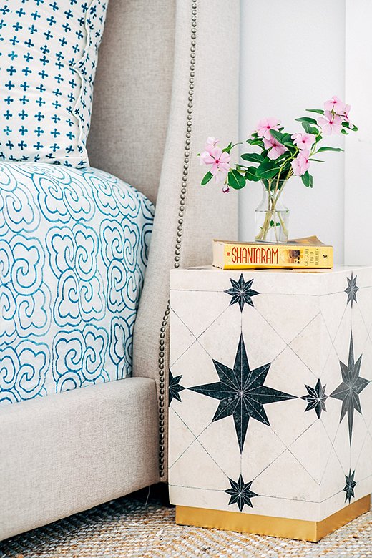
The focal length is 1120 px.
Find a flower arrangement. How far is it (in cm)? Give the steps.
Pixel: (277, 160)
Edge pixels: (224, 192), (350, 106)
Apparent size = sqrt((350 - 224)^2 + (192 - 106)^2) = 153 px
Actual size ≈ 28.2 cm
Depth = focal length * actual size / apparent size = 1120 * 28.2 / 153 = 206.4 cm
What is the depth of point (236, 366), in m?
1.985
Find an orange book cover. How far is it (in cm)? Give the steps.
Pixel: (273, 255)
Edge pixels: (213, 255), (332, 255)
Apparent size = 332 - 213 = 119 px
Actual size ≈ 21.1 cm
Depth = focal length * actual size / apparent size = 1120 * 21.1 / 119 = 198.6 cm
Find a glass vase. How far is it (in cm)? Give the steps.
Pixel: (272, 213)
Edge pixels: (271, 242), (273, 178)
Apparent size = sqrt((273 - 271)^2 + (242 - 178)^2) = 64 px
Actual size ≈ 11.9 cm
Depth = focal length * actual size / apparent size = 1120 * 11.9 / 64 = 208.2 cm
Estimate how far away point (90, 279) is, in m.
2.071
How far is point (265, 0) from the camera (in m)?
2.359
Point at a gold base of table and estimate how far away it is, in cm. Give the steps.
Pixel: (270, 521)
Edge pixels: (176, 521), (368, 510)
Apparent size = sqrt((368 - 176)^2 + (521 - 510)^2) = 192 px
Actual size ≈ 34.2 cm
Depth = focal length * actual size / apparent size = 1120 * 34.2 / 192 = 199.5 cm
